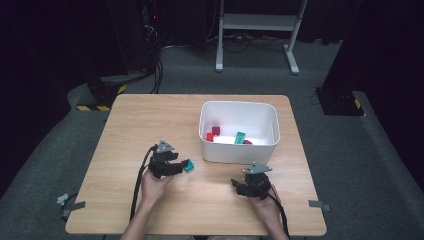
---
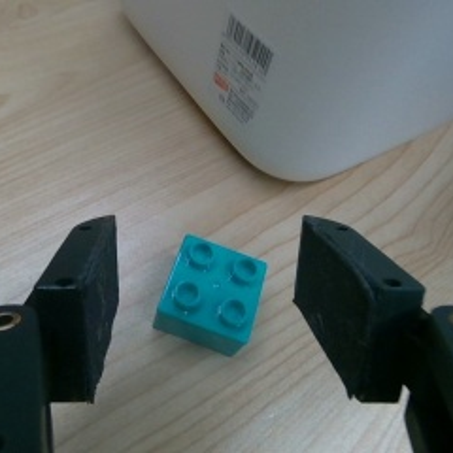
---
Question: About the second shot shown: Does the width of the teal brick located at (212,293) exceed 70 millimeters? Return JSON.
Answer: {"value": false}

